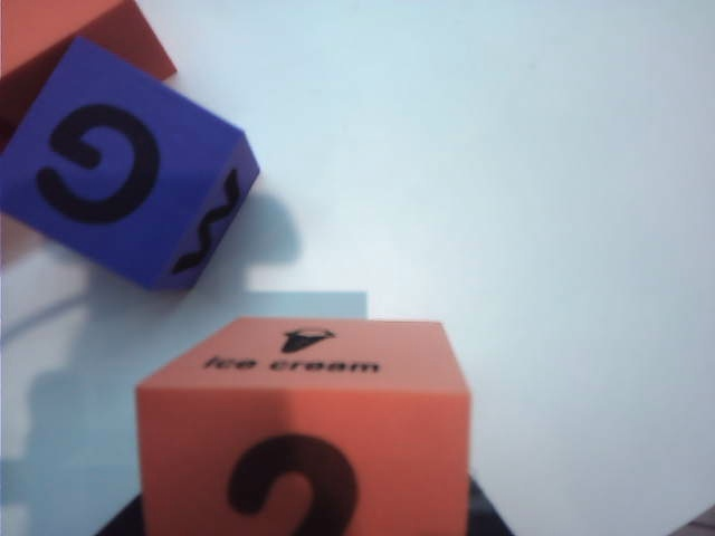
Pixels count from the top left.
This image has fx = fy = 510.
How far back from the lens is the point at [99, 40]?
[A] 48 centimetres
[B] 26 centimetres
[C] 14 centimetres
C
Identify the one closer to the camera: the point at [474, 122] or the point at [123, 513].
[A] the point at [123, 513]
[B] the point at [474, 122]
A
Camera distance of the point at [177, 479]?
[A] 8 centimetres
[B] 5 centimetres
A
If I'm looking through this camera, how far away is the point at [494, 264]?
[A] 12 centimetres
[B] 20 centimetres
B
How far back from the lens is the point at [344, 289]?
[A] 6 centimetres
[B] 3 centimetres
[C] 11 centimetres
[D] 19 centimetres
D
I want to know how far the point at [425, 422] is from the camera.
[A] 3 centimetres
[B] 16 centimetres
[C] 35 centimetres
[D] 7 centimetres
D
